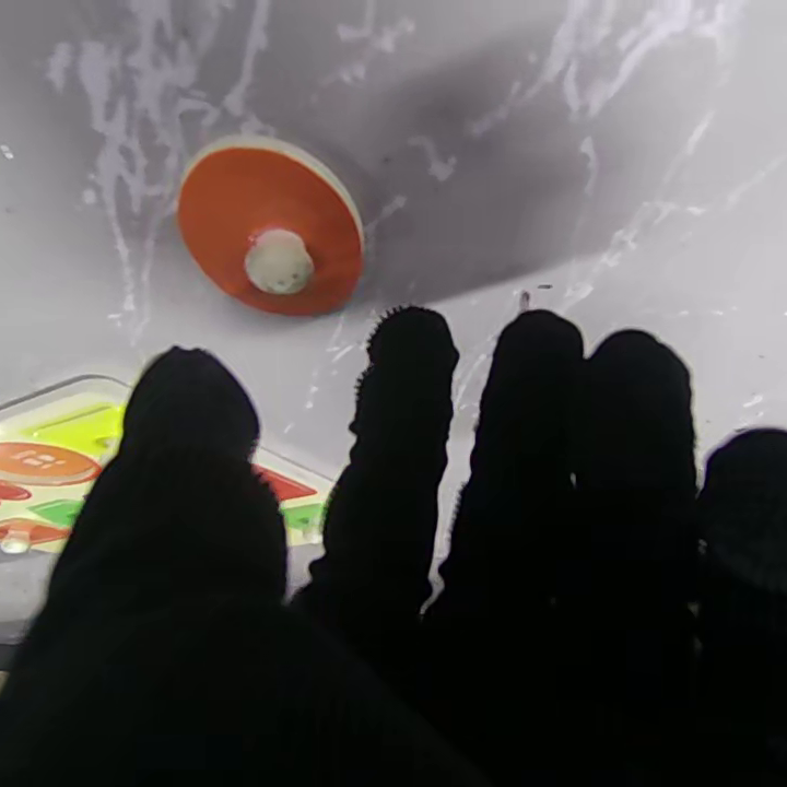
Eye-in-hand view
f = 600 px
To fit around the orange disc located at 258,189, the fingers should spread 3.8cm.
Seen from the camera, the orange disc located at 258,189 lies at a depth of 11.5cm.
